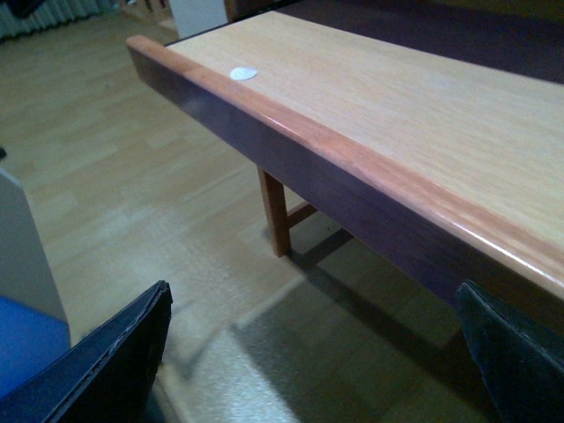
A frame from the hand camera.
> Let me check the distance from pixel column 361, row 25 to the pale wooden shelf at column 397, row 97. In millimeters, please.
177mm
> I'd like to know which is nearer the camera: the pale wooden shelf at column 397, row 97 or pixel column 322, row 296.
The pale wooden shelf at column 397, row 97
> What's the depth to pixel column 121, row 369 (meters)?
0.073m
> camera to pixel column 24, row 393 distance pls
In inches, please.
2.4in
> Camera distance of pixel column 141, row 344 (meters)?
0.081m
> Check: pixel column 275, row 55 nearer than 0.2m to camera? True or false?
False
